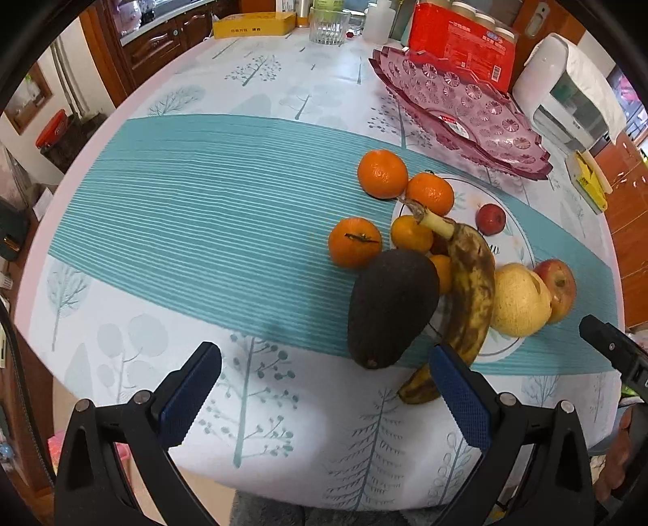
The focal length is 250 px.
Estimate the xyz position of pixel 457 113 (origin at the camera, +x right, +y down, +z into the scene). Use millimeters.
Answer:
(216, -259, 294)

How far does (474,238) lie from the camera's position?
0.15m

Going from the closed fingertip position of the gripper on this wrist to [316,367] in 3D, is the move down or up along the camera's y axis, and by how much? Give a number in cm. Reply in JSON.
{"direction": "down", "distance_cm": 3.2}

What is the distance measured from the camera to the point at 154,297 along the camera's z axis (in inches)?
6.80

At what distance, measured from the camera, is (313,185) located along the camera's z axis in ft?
0.72

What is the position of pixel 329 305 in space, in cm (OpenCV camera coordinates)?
(0.5, 2.4, 18.7)

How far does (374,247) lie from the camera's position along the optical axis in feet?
0.56

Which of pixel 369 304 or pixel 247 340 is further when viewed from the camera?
pixel 247 340

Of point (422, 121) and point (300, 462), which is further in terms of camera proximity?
point (422, 121)

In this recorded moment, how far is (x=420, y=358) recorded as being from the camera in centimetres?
18.1

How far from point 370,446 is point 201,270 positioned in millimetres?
192

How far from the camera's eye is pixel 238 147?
228 mm

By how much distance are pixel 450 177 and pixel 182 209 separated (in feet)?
0.94

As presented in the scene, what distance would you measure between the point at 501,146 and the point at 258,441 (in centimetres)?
45.6

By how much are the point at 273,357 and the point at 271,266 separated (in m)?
0.07

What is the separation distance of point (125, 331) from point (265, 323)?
0.13m

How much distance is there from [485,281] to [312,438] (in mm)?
168

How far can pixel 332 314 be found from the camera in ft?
0.61

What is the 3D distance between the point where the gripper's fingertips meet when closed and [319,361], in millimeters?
51

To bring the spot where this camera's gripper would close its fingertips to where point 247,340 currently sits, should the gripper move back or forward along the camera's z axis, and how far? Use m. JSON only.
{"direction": "forward", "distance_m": 0.042}

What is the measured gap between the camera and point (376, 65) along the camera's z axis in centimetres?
20.4

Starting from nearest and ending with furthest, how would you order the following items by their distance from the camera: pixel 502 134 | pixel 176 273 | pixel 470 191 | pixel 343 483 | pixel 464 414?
pixel 464 414 < pixel 343 483 < pixel 176 273 < pixel 470 191 < pixel 502 134

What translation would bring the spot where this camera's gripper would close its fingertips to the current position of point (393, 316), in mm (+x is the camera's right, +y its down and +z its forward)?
(41, -10, 9)

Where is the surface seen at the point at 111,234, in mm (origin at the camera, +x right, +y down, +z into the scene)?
(-215, -41, 184)

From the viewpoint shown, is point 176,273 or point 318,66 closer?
point 176,273

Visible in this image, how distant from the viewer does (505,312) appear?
6.22 inches

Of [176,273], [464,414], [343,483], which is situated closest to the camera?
[464,414]
